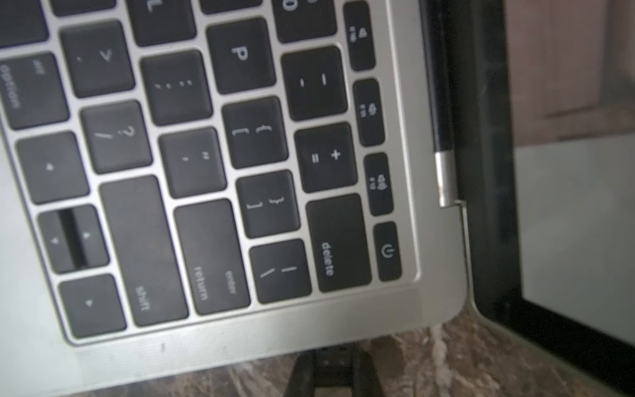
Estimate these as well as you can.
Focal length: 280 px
Operator: From where this photo was taken, how far away is point (310, 348)?
Robot: ~8.6 cm.
Operator: how far point (462, 87) from point (343, 111)
Robot: ~3.2 cm.
Operator: How far is point (313, 140) from me, looking through this camera?
Robot: ~8.0 cm.
Operator: Which sits closer to the camera, point (36, 284) or point (532, 251), in this frame?
Robot: Point (532, 251).
Operator: Work out how far point (313, 140) is from point (36, 284).
Robot: ~8.8 cm.
Operator: How far is point (231, 235) from where the picture was taken?
Robot: ~8.3 cm.
Operator: Where along the depth axis is point (343, 111), counting from the camera?
Robot: ~7.9 cm.
Operator: Find the depth of point (462, 87).
Robot: ~7.5 cm.
